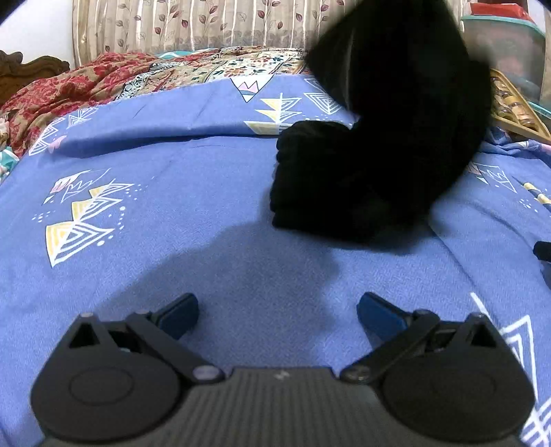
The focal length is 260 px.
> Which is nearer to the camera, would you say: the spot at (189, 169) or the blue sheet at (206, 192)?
blue sheet at (206, 192)
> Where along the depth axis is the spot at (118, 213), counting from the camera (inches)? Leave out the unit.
8.0
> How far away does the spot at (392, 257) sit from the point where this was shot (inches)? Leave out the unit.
6.4
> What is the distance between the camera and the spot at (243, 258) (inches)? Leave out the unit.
6.5
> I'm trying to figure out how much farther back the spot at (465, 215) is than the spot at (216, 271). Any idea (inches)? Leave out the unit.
1.6
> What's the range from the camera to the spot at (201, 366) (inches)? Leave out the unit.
2.4
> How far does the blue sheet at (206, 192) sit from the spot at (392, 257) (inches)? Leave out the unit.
6.7
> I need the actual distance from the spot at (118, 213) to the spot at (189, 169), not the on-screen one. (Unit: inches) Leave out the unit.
4.0
